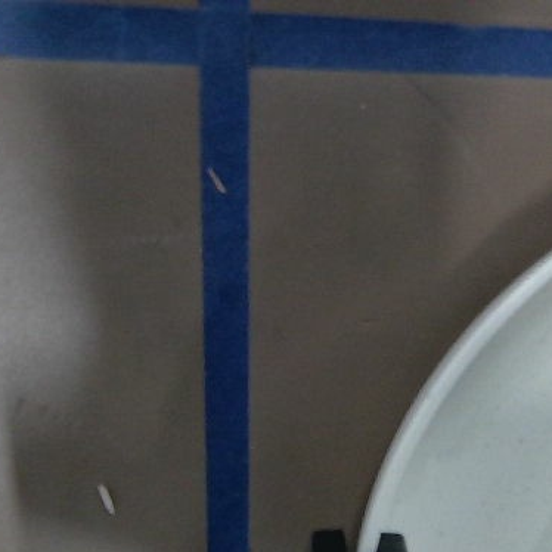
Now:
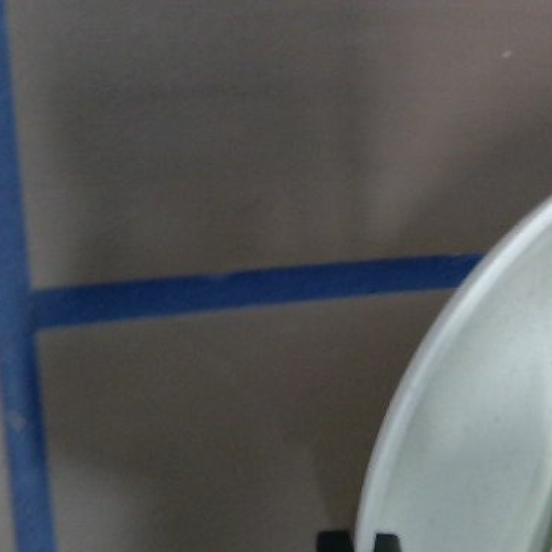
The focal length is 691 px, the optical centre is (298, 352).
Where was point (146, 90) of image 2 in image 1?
out of view
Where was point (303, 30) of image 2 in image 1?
out of view
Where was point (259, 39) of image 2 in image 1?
out of view
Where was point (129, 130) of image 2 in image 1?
out of view
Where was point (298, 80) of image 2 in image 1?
out of view
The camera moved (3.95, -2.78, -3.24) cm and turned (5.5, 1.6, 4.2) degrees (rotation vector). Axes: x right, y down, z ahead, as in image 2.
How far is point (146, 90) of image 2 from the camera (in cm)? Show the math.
In image 1: out of view, so can't triangulate
Estimated depth ≈ 17.1 cm
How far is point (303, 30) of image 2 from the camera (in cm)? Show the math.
In image 1: out of view, so can't triangulate
Estimated depth ≈ 17.9 cm
